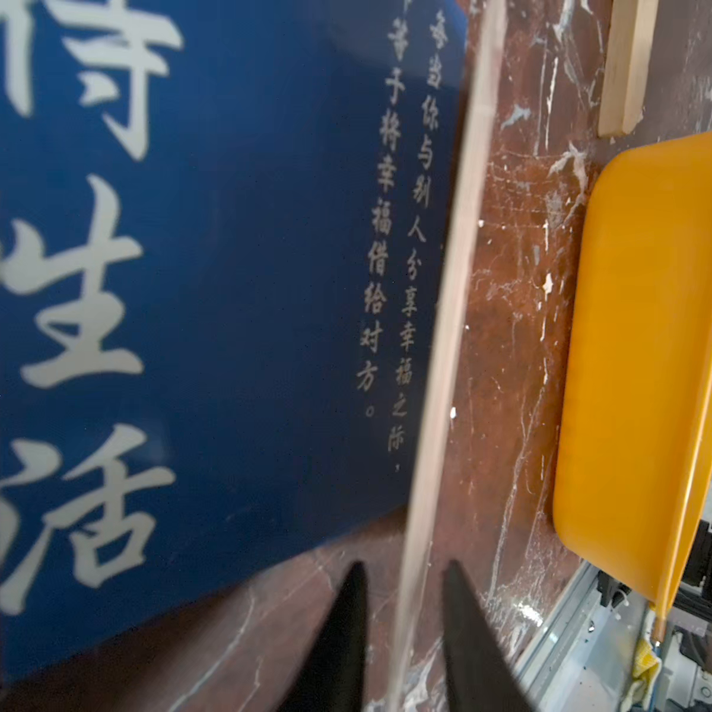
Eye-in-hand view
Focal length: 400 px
Is the yellow tray at pixel (682, 196) found on the right side of the jaws from the camera's view? (Y/N)
=> Y
To aim at the yellow tray at pixel (682, 196), must I shift up or down in what my camera sees?
=> up
How far away does the yellow tray at pixel (682, 196) sit from the point where this was shot? Give it in cm. Roughly is fine.
=> 17
